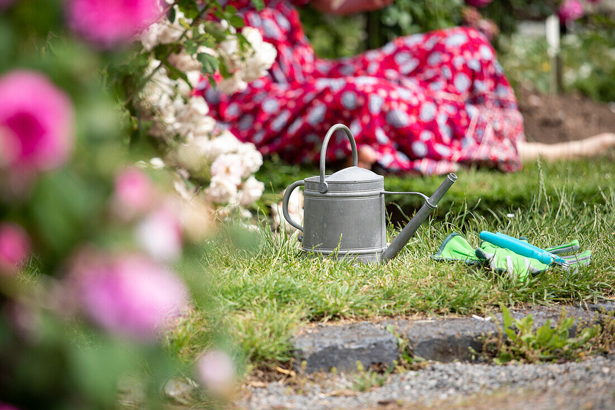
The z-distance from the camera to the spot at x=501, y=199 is 74.9 inches.
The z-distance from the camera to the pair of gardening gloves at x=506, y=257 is 58.5 inches.
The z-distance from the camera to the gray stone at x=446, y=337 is 52.6 inches.
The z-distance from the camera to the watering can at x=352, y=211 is 61.1 inches.
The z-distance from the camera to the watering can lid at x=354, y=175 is 61.6 inches.
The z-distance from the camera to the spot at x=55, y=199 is 36.3 inches.
